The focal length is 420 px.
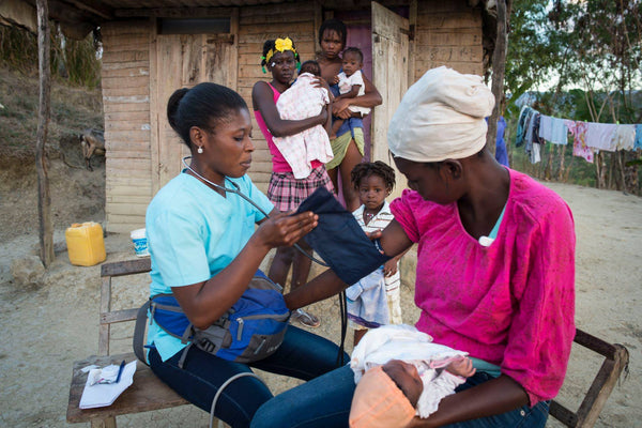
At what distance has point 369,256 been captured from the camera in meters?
1.75

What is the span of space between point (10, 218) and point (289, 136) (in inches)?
278

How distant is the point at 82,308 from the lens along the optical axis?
4691 millimetres

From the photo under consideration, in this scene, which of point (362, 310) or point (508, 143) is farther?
point (508, 143)

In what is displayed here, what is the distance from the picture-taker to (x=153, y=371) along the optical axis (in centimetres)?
192

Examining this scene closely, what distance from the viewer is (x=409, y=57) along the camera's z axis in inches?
218

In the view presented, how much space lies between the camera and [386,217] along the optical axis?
3.13 metres

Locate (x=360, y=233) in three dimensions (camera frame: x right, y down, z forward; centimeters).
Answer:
(16, 8, 172)

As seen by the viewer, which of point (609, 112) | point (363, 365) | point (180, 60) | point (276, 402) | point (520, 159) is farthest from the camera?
point (520, 159)

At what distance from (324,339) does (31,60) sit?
1218cm

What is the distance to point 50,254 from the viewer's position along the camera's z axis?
211 inches

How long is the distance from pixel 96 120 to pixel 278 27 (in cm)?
792

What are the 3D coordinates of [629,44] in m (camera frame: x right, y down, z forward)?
(9.06, -4.98, 12.27)

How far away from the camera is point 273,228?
1544 millimetres

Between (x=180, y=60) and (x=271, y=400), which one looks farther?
(x=180, y=60)

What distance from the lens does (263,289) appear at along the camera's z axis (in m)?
1.80

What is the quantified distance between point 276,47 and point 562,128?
32.9 feet

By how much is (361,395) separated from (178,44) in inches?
240

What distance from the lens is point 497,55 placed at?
4969mm

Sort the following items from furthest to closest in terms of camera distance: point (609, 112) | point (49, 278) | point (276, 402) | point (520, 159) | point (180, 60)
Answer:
point (520, 159) → point (609, 112) → point (180, 60) → point (49, 278) → point (276, 402)

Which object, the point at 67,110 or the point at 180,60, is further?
the point at 67,110

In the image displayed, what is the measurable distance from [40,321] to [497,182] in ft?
15.8

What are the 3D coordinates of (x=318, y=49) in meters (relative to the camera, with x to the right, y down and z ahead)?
(-0.04, -2.20, 5.61)
